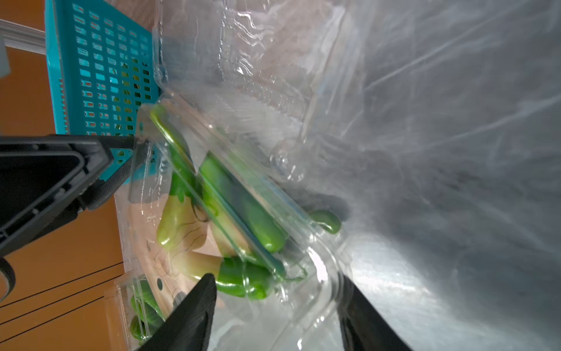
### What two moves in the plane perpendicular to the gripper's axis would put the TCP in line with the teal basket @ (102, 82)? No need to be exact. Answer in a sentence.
The alignment correction needed for the teal basket @ (102, 82) in the gripper frame is 21 cm left and 7 cm up.

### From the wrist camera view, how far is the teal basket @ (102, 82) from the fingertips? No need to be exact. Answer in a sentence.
Measured from the fingertips, the teal basket @ (102, 82) is 30 cm away.

